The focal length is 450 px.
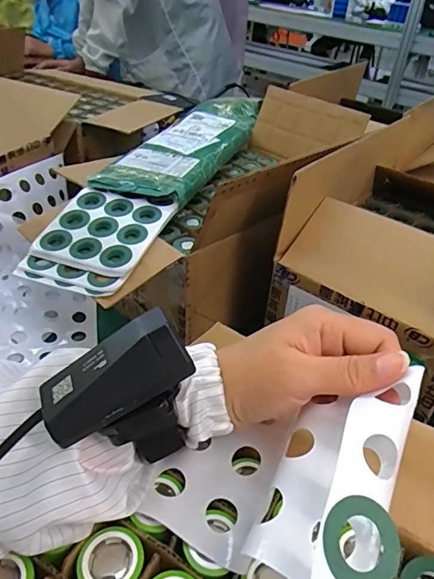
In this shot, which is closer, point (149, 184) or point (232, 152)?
point (149, 184)

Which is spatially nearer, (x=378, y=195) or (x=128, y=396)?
(x=128, y=396)

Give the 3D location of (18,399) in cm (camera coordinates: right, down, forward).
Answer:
(-9.7, 5.4, 22.9)

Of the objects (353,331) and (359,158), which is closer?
(353,331)

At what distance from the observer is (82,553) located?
0.240 metres

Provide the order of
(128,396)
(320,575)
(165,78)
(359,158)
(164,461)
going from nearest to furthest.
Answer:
(320,575)
(128,396)
(164,461)
(359,158)
(165,78)

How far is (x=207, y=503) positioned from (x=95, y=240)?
0.287 m

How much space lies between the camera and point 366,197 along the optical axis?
1.998 ft

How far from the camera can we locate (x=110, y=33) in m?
1.254

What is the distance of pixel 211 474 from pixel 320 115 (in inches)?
21.37

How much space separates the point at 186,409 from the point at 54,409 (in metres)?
0.065

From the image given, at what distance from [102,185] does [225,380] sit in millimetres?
345

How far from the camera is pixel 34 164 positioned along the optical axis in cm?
63.2

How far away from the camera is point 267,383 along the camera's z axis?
0.229 m

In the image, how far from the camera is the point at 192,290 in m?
0.493

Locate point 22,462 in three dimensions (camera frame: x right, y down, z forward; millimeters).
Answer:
(-91, 81, 220)

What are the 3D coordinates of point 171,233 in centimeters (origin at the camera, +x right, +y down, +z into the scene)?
(-5.0, -6.2, 50.1)

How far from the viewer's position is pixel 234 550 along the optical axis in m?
0.250

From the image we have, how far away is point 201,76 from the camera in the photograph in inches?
60.65

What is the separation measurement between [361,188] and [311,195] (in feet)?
0.503

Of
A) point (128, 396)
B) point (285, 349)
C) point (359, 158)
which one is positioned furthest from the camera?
point (359, 158)

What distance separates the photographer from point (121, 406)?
0.211 m

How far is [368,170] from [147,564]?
19.04 inches
